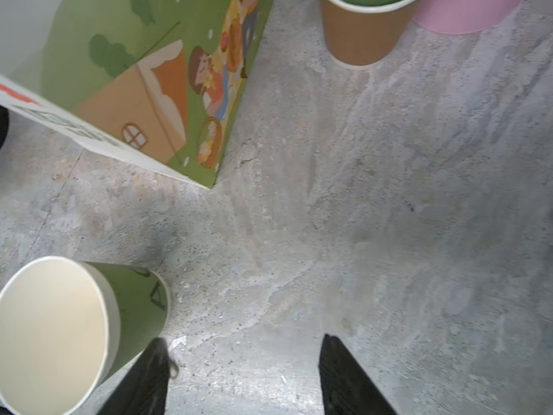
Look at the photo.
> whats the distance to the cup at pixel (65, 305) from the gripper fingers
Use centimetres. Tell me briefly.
Close to 20.8 centimetres.
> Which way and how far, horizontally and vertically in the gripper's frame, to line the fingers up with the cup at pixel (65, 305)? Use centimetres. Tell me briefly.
Shift 13.8 centimetres left and 10.5 centimetres down.
